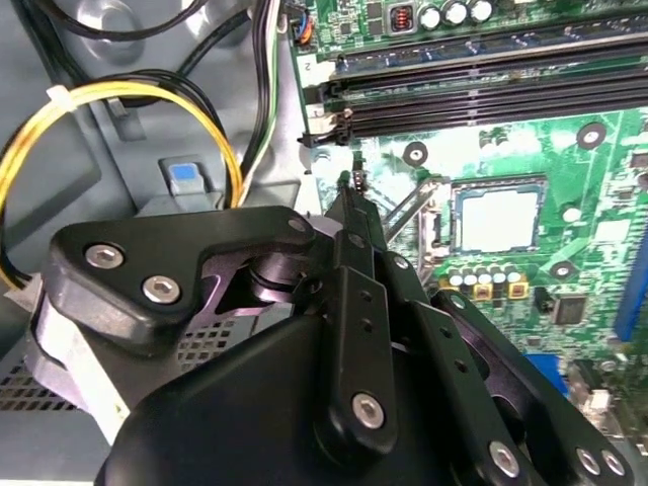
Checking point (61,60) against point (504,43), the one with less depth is point (504,43).
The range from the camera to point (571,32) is 13.7 cm.
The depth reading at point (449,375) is 8.2 cm.
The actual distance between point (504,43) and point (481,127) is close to 4.2 cm.
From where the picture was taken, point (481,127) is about 17.6 cm away.
